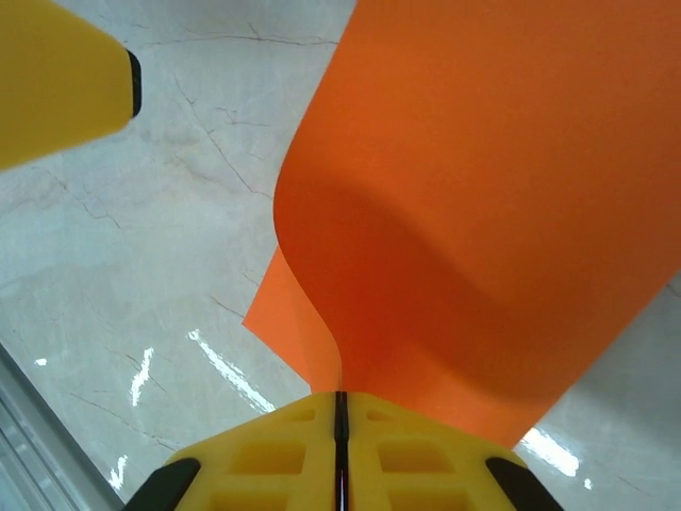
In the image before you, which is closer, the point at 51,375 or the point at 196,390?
the point at 196,390

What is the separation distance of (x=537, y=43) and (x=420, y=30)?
3.0 centimetres

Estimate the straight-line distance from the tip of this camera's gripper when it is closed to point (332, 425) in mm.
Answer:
20

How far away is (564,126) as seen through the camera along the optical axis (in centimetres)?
9.5

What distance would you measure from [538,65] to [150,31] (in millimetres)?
150

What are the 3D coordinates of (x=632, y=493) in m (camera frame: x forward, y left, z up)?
(0.101, -0.072, -0.057)

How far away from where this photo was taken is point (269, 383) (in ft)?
0.529

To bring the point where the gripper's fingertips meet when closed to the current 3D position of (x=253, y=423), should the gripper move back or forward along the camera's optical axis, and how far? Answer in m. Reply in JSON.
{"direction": "back", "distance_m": 0.018}

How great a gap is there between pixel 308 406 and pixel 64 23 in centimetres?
7.7

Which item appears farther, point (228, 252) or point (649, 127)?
point (228, 252)

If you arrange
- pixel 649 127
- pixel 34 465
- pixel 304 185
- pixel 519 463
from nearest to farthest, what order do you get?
1. pixel 519 463
2. pixel 649 127
3. pixel 304 185
4. pixel 34 465

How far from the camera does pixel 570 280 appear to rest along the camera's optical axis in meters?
0.098

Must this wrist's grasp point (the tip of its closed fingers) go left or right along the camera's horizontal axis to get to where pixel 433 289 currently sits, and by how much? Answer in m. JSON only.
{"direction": "right", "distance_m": 0.026}

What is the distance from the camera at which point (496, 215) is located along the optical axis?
105mm

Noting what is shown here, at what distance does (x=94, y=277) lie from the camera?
0.722 ft

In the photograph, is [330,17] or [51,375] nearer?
[330,17]

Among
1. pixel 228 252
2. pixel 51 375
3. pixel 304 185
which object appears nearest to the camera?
pixel 304 185

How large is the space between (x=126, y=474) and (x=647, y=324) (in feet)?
0.845

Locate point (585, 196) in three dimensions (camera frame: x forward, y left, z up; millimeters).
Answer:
(95, -57, 14)

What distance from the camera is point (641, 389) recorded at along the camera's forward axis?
96 millimetres

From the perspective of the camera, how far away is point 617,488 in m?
0.102

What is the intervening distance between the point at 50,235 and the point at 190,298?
4.84 inches

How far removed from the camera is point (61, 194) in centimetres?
22.6

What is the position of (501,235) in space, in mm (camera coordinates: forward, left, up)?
(105, -42, 5)

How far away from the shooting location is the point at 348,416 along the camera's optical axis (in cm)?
7.7

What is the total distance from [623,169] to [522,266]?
3.0 cm

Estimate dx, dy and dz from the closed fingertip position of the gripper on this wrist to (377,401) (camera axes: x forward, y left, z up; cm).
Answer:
(-1.0, -0.7, 0.6)
